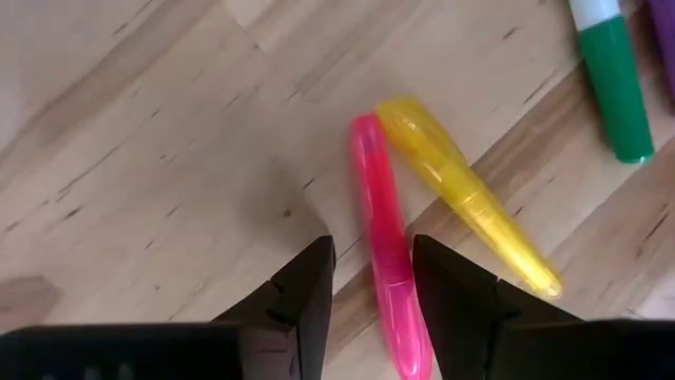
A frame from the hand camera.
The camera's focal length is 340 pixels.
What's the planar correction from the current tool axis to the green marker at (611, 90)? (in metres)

0.076m right / 0.047m up

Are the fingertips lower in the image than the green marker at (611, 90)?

yes

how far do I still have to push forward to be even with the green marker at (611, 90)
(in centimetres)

1.8cm

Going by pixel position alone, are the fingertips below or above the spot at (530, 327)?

above

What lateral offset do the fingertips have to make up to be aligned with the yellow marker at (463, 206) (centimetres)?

2.8cm right

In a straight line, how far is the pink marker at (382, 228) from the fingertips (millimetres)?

8mm

